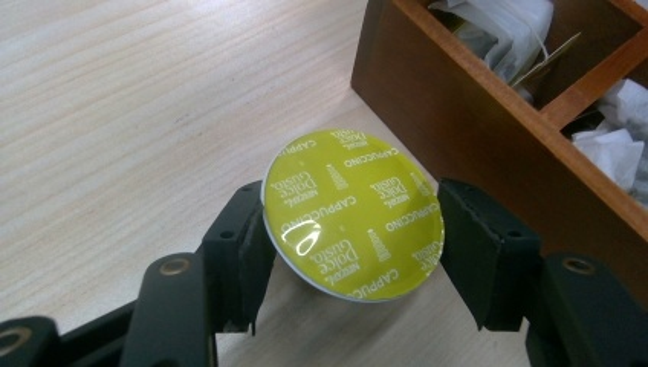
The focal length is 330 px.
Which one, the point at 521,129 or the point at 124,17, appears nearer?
the point at 521,129

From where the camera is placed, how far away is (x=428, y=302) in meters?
0.121

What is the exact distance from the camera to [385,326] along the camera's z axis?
117mm

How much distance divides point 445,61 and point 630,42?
0.059 m

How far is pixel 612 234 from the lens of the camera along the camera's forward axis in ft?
0.277

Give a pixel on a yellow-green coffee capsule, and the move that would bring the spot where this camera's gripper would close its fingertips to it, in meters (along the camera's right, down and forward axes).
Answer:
(353, 213), offset (-0.002, 0.000, -0.030)

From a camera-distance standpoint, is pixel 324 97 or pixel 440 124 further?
pixel 324 97

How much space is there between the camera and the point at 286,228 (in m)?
0.080

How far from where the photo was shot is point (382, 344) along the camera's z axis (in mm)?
115

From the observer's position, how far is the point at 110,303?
4.40 inches

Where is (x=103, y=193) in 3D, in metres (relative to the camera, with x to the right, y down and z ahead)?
(-0.084, 0.004, 0.125)

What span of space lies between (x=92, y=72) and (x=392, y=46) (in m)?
0.129

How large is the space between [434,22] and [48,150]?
5.89 inches

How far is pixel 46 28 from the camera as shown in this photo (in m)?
0.151

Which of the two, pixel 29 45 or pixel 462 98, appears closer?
pixel 462 98

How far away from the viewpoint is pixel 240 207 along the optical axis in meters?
0.081

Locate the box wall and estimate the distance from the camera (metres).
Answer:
(474, 115), 0.100 metres

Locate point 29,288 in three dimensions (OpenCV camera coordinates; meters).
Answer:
(-0.100, 0.035, 0.111)

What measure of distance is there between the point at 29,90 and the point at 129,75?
1.54 inches
